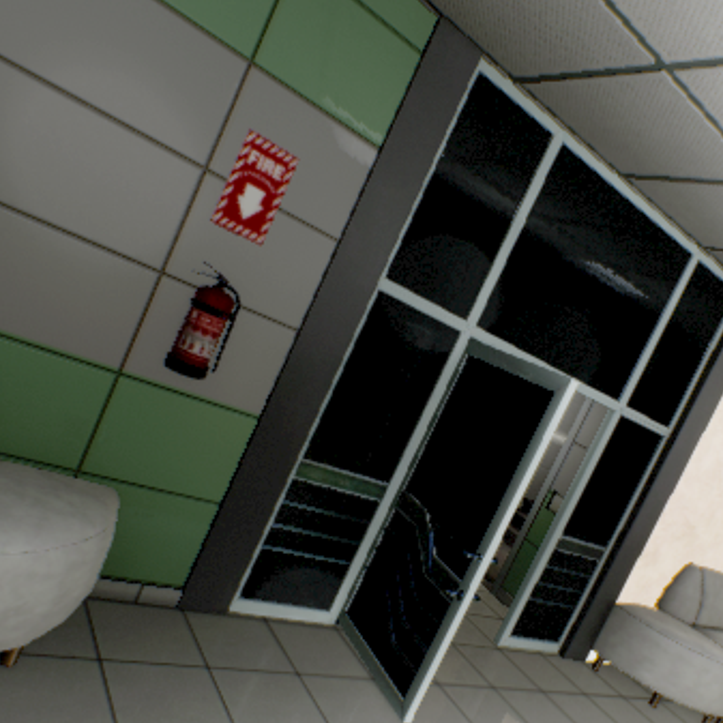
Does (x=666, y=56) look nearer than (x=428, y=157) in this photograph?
Yes

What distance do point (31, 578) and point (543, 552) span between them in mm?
3596

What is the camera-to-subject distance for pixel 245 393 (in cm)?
356

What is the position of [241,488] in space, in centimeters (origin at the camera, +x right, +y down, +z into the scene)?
(-62, 68, 366)

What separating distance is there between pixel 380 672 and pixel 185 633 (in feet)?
3.56

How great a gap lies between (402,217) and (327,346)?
0.78 meters

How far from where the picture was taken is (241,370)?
139 inches

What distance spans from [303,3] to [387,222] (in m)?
1.03

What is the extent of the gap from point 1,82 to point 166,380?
1328mm

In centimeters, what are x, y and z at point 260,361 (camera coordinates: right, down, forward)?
(-49, 2, 356)

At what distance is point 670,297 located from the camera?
191 inches

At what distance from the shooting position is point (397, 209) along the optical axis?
365cm

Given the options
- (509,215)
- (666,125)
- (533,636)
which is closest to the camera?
(666,125)

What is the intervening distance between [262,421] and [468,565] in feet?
4.28

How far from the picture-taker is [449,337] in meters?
4.08

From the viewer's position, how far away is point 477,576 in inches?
132

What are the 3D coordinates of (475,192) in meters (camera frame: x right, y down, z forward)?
(0.66, -0.93, 3.90)

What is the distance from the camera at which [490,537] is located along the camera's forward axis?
336cm

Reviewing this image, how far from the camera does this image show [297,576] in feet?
13.2

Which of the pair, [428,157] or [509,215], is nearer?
[428,157]

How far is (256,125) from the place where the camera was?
3.26 m

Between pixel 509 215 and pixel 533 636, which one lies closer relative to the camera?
pixel 509 215

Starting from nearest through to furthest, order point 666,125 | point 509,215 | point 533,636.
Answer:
point 666,125
point 509,215
point 533,636
